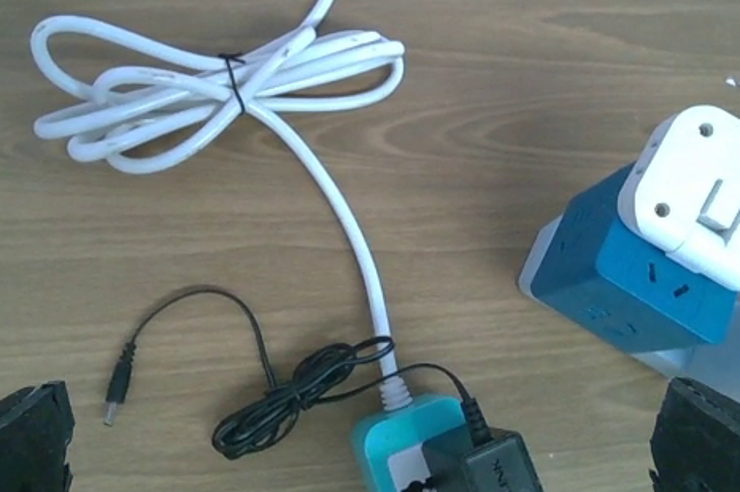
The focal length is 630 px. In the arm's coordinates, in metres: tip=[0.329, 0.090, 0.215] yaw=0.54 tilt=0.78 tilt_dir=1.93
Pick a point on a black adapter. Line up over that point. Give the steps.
Black adapter: at (486, 481)
Spot straight below the gripper: (283, 409)
Gap right in the image ≈ 0.066 m
Gap up in the image ≈ -0.023 m
Image right, in the arm's axes = (cos(yaw), sin(yaw)) = (cos(0.54), sin(0.54)) = (0.858, 0.514)
Image up, in the arm's axes = (-sin(yaw), cos(yaw)) = (-0.514, 0.858)
Move = gap right × image right + gap up × image up = 0.066 × (0.858, 0.514) + (-0.023) × (-0.514, 0.858) = (0.068, 0.014) m
Target = tip + move = (0.329, 0.090) + (0.068, 0.014) = (0.397, 0.104) m
Length of the move = √(0.068² + 0.014²) = 0.069 m
Already lined up (within 0.02 m)? 0.069 ≥ 0.02, so no
